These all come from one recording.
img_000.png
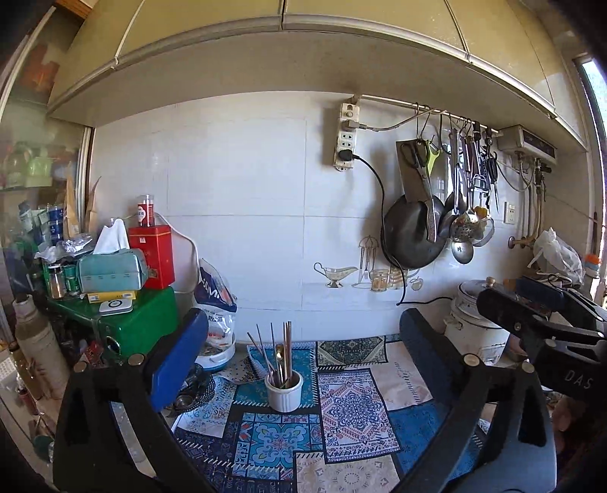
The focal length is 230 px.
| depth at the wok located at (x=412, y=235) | 23.7 inches |
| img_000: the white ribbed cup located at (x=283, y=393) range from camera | 18.0 inches |
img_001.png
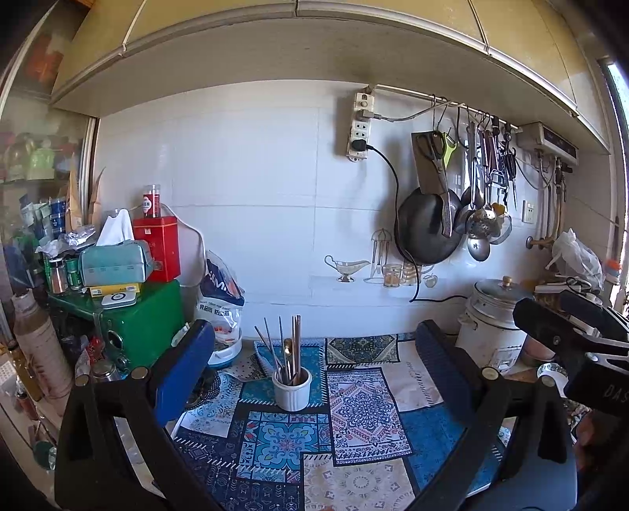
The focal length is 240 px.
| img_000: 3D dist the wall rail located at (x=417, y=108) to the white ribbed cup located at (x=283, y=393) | 32.4 inches |
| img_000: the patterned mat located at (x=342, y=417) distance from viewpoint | 18.1 inches |
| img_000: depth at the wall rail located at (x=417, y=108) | 20.8 inches |
